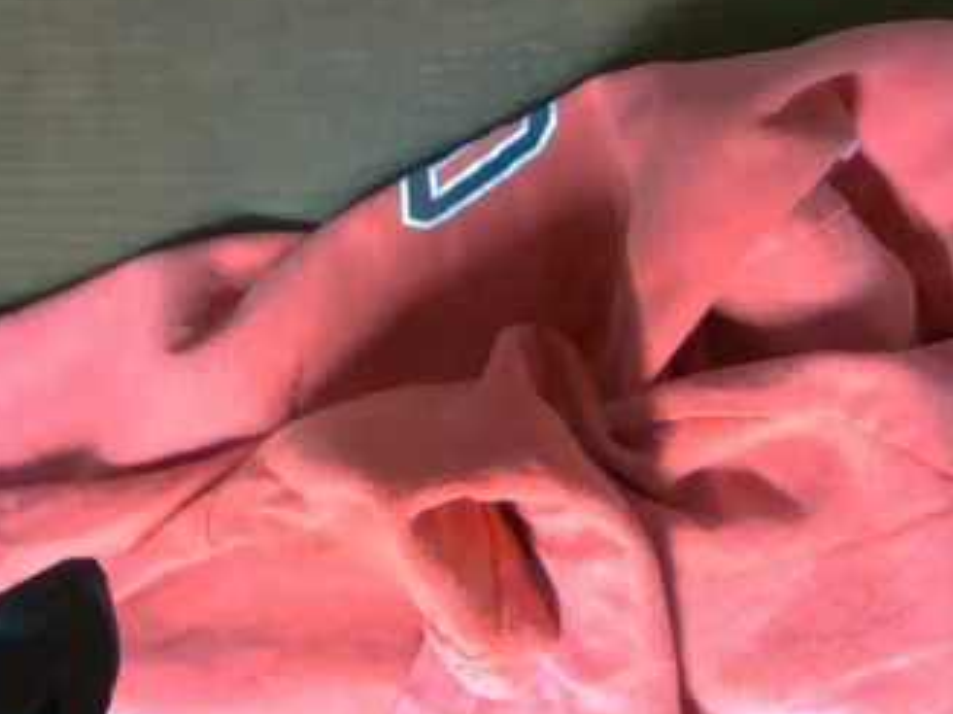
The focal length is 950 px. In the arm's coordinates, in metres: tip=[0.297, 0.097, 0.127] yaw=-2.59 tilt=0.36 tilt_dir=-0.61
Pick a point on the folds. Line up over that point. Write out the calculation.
Folds: at (759, 467)
Going straight down, the gripper lands at: (645, 419)
Error right in the image ≈ 0.022 m
Error up in the image ≈ -0.009 m
Image right, in the arm's axes = (cos(yaw), sin(yaw)) = (cos(-2.59), sin(-2.59)) = (-0.852, -0.524)
Image up, in the arm's axes = (-sin(yaw), cos(yaw)) = (0.524, -0.852)
Move = error right × image right + error up × image up = 0.022 × (-0.852, -0.524) + (-0.009) × (0.524, -0.852) = (-0.023, -0.004) m
New position = tip + move = (0.297, 0.097) + (-0.023, -0.004) = (0.274, 0.093) m
Distance to move = √((-0.023)² + (-0.004)²) = 0.023 m
Lined up before moving (within 0.02 m)? 0.023 ≥ 0.02, so no
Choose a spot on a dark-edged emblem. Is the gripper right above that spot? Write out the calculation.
Dark-edged emblem: at (473, 170)
Going straight down, the gripper lands at: (645, 419)
Error right in the image ≈ -0.045 m
Error up in the image ≈ 0.050 m
Image right, in the arm's axes = (cos(yaw), sin(yaw)) = (cos(-2.59), sin(-2.59)) = (-0.852, -0.524)
Image up, in the arm's axes = (-sin(yaw), cos(yaw)) = (0.524, -0.852)
Move = error right × image right + error up × image up = -0.045 × (-0.852, -0.524) + 0.050 × (0.524, -0.852) = (0.065, -0.019) m
New position = tip + move = (0.297, 0.097) + (0.065, -0.019) = (0.362, 0.078) m
Distance to move = √(0.065² + (-0.019)²) = 0.068 m
Lined up (within 0.02 m)? 0.068 ≥ 0.02, so no
